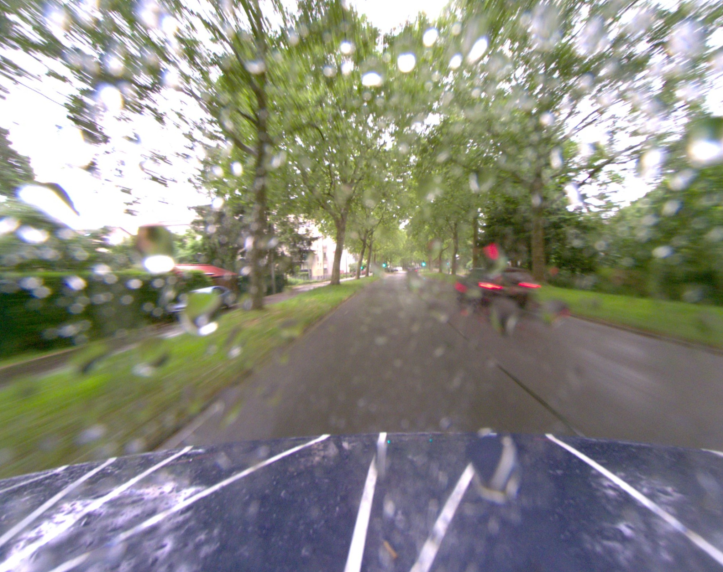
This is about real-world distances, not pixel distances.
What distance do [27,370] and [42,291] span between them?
2700mm

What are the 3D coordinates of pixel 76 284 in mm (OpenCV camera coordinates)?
(-9771, -81, 11932)

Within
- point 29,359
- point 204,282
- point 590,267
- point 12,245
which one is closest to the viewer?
point 29,359

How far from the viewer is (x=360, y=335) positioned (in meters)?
8.11

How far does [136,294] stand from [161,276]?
1795 mm

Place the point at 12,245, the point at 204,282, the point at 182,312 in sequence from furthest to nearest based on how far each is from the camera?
the point at 204,282, the point at 182,312, the point at 12,245

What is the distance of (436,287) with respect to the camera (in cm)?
2447

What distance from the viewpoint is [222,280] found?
72.5 feet

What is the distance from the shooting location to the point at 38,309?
1083 cm

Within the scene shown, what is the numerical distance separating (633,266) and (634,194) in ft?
24.7

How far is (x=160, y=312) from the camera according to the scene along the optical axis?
16.2 meters

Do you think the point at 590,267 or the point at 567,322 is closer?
the point at 567,322

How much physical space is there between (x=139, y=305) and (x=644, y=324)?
1794cm

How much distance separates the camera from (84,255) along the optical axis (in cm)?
1304

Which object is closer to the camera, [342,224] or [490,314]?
[490,314]

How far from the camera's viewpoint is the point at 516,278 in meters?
8.56

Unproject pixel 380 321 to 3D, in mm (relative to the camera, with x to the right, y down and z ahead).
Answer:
(638, 1076, 9968)

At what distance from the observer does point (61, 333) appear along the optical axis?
11.5m

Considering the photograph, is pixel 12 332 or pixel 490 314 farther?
pixel 12 332

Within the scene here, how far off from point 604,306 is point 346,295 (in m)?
11.9

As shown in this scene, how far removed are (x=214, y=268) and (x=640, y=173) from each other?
33040 millimetres

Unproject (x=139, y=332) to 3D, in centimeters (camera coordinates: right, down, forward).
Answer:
(-917, 192, 1434)

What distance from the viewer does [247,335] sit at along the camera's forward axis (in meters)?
7.99
